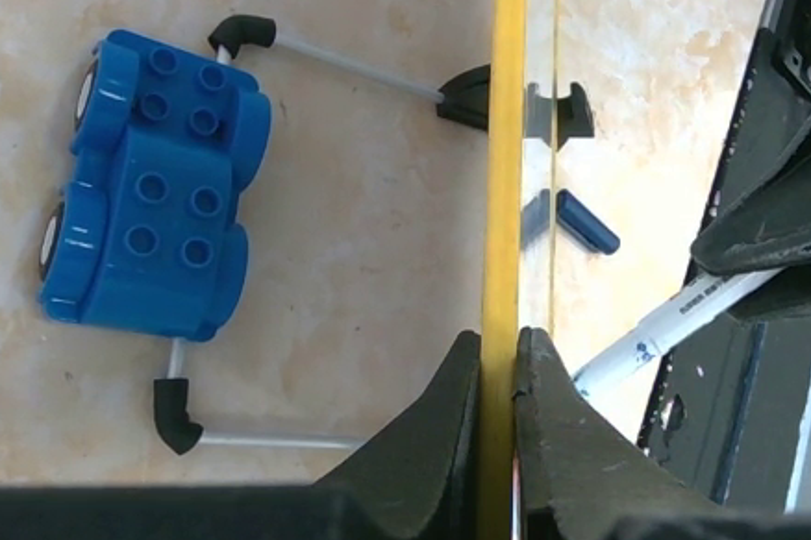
the blue block at column 145, row 269 long side: 3.6 inches.
the blue block at column 145, row 269 camera distance: 9.1 inches.
estimated width of the blue block at column 145, row 269: 1.9 inches.
depth reading for the white marker at column 713, row 293: 7.3 inches.
